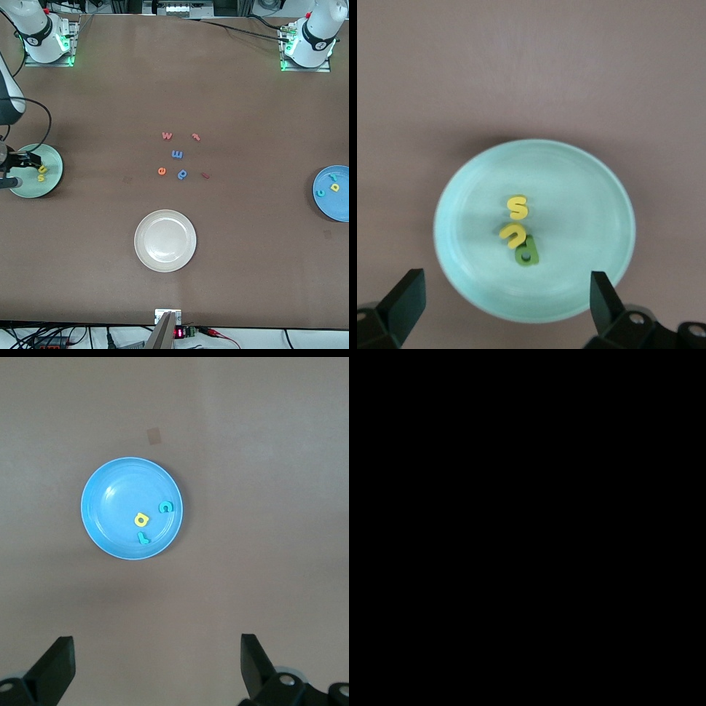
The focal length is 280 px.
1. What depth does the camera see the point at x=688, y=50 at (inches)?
approx. 10.1 in
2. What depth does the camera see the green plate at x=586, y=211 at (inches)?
approx. 11.5 in
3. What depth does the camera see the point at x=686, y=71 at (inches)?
approx. 10.3 in
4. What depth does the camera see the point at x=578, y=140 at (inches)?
approx. 11.0 in
